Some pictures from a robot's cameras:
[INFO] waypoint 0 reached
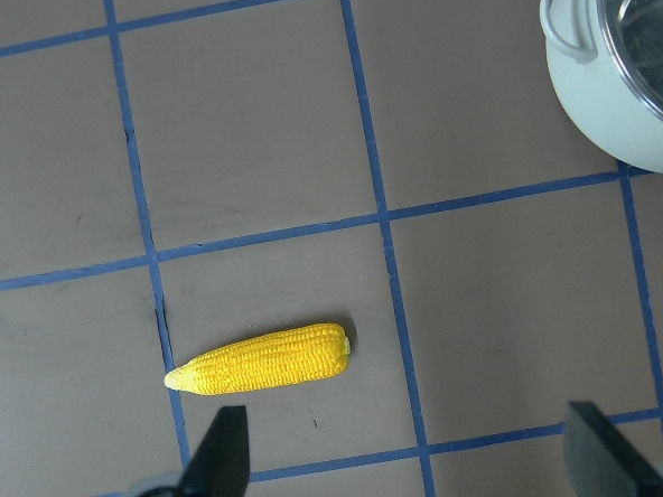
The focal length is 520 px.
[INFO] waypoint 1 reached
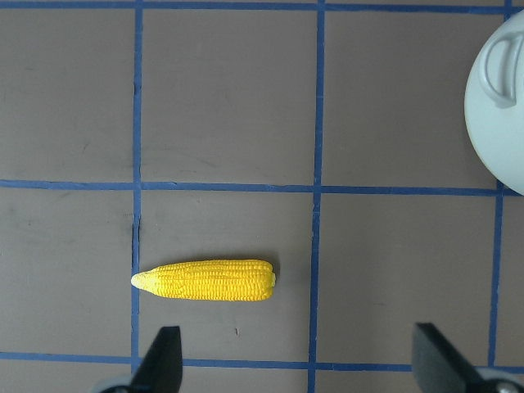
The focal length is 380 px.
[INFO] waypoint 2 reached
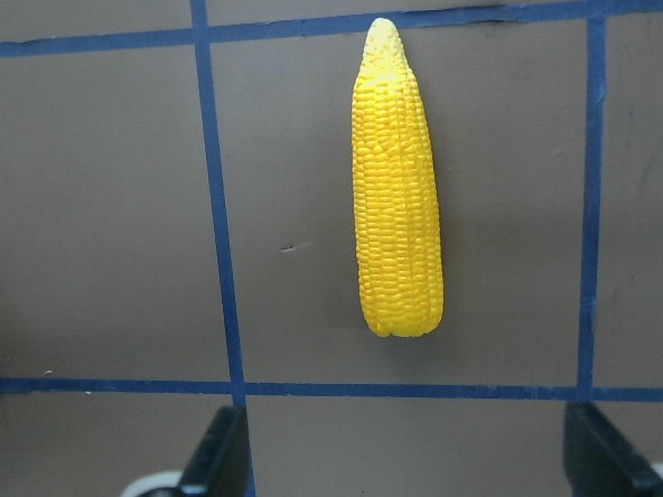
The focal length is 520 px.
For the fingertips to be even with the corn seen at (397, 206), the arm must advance 13 cm.
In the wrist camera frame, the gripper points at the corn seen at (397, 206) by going up.
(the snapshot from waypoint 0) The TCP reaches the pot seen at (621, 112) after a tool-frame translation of 19 cm right, 12 cm up and 26 cm forward.
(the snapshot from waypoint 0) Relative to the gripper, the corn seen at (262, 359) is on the left.
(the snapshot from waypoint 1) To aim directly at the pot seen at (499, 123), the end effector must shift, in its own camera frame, up.
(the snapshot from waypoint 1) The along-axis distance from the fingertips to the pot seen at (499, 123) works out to 25 cm.
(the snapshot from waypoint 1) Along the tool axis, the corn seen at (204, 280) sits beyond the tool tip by 30 cm.
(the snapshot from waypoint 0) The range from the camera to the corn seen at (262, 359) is 48 cm.
